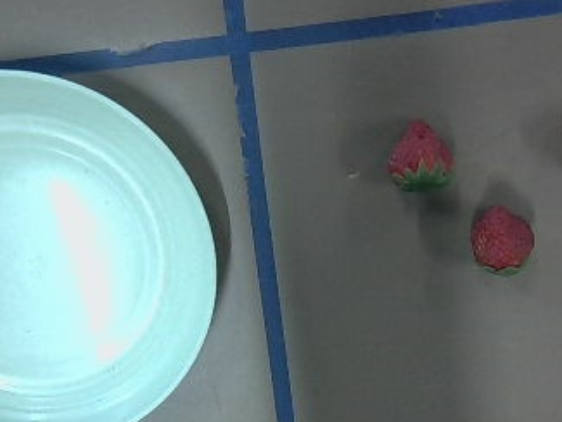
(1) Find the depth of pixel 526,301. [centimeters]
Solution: Estimated at 44.1 cm.
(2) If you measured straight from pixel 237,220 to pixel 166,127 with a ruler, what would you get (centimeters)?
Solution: Straight line: 6.0 cm.
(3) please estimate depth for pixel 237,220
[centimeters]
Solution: 42.8 cm.
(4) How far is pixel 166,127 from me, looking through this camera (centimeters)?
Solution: 41.7 cm or so.
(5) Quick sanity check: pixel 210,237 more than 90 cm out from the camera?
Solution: no
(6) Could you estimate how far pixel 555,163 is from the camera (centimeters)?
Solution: Its depth is about 42.5 cm.
